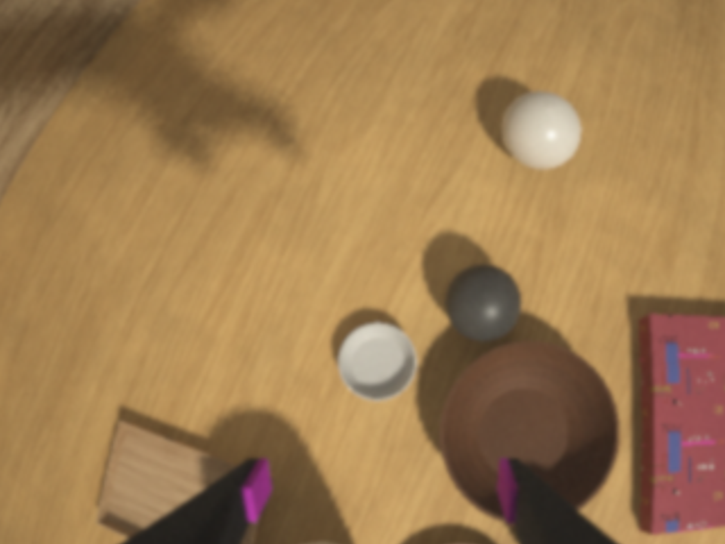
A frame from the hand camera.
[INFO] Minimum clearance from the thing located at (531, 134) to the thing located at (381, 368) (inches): 6.7
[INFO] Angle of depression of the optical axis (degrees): 71
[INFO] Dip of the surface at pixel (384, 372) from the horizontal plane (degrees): 1
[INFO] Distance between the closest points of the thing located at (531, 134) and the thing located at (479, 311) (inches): 3.8
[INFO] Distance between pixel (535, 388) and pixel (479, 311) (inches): 3.3
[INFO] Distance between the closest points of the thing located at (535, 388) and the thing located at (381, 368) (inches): 1.3
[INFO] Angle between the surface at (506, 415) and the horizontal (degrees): 0
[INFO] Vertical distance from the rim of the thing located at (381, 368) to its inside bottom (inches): 0.5
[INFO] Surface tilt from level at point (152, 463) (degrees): 0
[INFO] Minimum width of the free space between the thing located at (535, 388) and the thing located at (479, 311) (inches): 0.3
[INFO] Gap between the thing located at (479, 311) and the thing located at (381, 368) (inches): 1.3
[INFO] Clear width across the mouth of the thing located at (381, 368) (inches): 2.1
